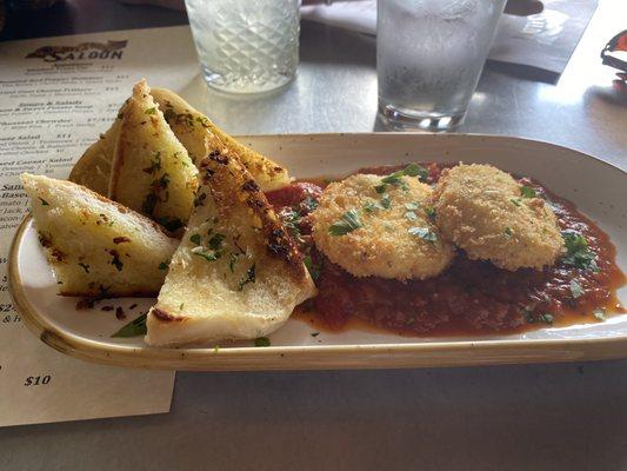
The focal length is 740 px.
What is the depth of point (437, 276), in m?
0.344
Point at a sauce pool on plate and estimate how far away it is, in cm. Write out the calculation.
Location: (465, 279)
Edge pixels: (309, 269), (624, 283)
Size in the image = sqrt((624 - 309)^2 + (283 - 269)^2) = 315 px
Physical size: about 14.4 cm
Distance from the camera = focal length * physical size / size in the image = 740 * 14.4 / 315 = 33.8 cm
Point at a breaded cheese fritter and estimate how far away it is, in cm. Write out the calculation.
Location: (380, 229)
Edge pixels: (318, 207), (453, 253)
Size in the image = sqrt((453 - 318)^2 + (253 - 207)^2) = 143 px
Physical size: about 6.8 cm
Distance from the camera = focal length * physical size / size in the image = 740 * 6.8 / 143 = 35.2 cm
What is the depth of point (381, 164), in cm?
41.1
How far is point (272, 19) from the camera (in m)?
0.480
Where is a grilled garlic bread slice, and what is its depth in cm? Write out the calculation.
Location: (228, 266)
Edge pixels: (209, 339), (249, 174)
Size in the image = sqrt((249 - 209)^2 + (339 - 174)^2) = 170 px
Physical size: about 7.4 cm
Distance from the camera = focal length * physical size / size in the image = 740 * 7.4 / 170 = 32.2 cm
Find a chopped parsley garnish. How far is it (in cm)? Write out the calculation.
Location: (399, 177)
Edge pixels: (374, 187), (426, 168)
Size in the image = sqrt((426 - 374)^2 + (187 - 168)^2) = 55 px
Physical size: about 2.9 cm
Distance from the camera = focal length * physical size / size in the image = 740 * 2.9 / 55 = 39.0 cm
